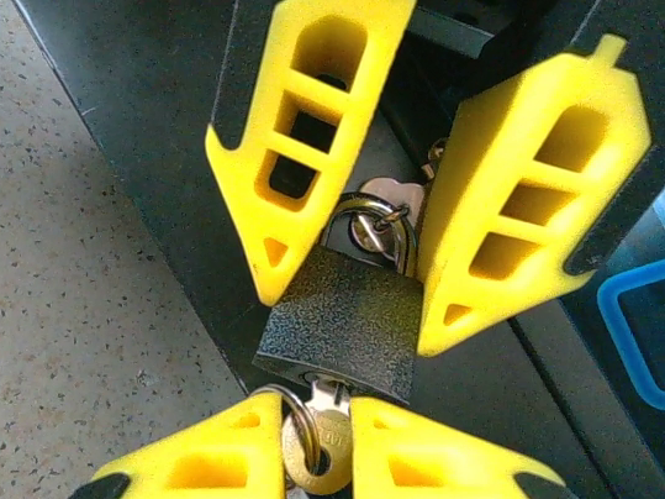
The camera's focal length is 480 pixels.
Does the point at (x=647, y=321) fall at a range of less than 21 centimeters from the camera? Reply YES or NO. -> NO
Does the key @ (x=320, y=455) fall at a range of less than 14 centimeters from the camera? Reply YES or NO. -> YES
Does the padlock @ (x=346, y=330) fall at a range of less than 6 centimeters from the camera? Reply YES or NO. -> NO
